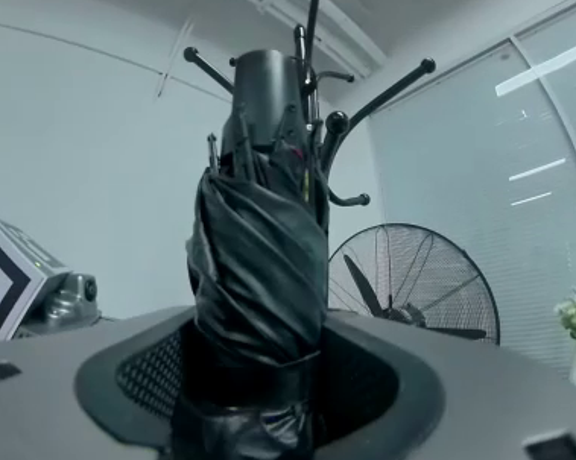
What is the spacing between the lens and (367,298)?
91.9cm

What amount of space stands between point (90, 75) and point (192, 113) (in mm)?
556

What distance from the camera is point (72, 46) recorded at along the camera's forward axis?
604 mm

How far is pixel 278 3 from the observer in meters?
1.04

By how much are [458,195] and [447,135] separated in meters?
0.36

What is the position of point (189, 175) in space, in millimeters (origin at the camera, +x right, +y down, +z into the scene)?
(-458, -249, 979)

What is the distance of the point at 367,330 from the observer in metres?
0.08

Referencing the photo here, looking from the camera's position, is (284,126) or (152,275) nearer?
(284,126)

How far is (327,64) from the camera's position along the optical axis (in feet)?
5.37

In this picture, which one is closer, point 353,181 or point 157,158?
point 157,158

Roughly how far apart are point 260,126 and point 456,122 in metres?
1.57

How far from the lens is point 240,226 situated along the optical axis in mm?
84

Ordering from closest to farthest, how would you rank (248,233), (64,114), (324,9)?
(248,233) → (64,114) → (324,9)

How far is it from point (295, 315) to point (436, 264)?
0.81 metres

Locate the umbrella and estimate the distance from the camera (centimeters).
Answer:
(257,264), 8.4 centimeters

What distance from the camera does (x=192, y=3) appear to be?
102.4cm

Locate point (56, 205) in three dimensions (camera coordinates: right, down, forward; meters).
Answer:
(-0.858, -0.060, 0.605)

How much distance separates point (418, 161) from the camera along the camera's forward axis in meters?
1.34
